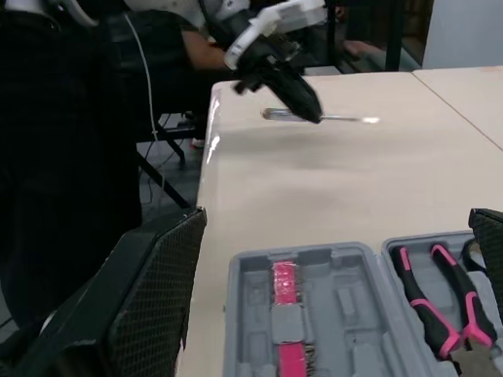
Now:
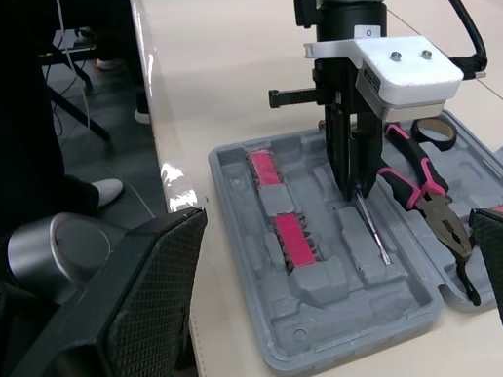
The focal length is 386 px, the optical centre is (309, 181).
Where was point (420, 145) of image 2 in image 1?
[469, 275]
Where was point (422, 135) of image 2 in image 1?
[473, 262]
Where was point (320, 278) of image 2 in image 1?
out of view
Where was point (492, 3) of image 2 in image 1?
out of view
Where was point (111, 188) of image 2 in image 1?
hidden
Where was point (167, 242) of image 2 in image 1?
on the gripper
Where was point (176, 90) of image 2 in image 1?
[226, 184]
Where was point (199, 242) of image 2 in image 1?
on the gripper
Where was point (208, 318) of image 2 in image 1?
out of view
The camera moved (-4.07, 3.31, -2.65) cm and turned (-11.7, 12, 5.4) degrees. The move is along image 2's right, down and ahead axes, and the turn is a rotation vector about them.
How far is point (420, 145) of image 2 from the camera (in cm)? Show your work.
In image 1: (469, 275)
Lens distortion: small
Corrected for the turn = (469, 275) rotated by (11.7, -12, -5.4) degrees = (382, 181)
Disparity in x = 382 - 420 = -38 px
Pixels from centre = 382 - 309 = 73 px
Depth = (focal length × move right - pixels from centre × move ahead) / disparity = (386 × (-4.07) - 73 × (-2.65)) / (-38) = (-1571.02 - (-193.45)) / (-38) = -1377.57 / (-38) = 36.3 cm
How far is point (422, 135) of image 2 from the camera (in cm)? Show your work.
In image 1: (473, 262)
Lens distortion: small
Corrected for the turn = (473, 262) rotated by (11.7, -12, -5.4) degrees = (385, 169)
Disparity in x = 385 - 422 = -37 px
Pixels from centre = 385 - 309 = 76 px
Depth = (focal length × move right - pixels from centre × move ahead) / disparity = (386 × (-4.07) - 76 × (-2.65)) / (-37) = (-1571.02 - (-201.4)) / (-37) = -1369.62 / (-37) = 37.0 cm
